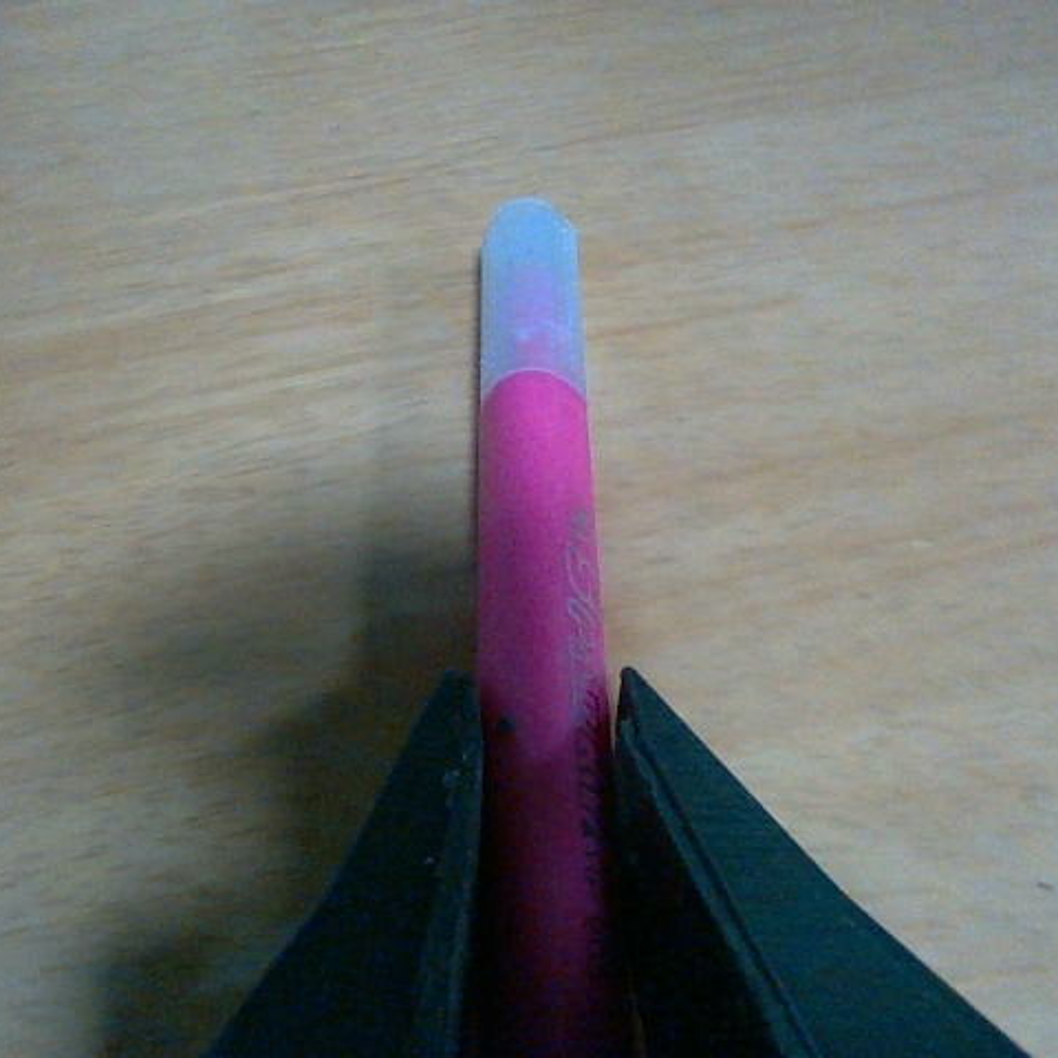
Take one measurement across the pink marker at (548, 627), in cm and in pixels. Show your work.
True size ≈ 1.4 cm
Edge pixels: (479, 632), (600, 625)
Apparent size = √((600 − 479)² + (632 − 625)²) = 121 px
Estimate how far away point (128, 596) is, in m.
0.124
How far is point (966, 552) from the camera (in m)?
0.125
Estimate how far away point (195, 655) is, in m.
0.119
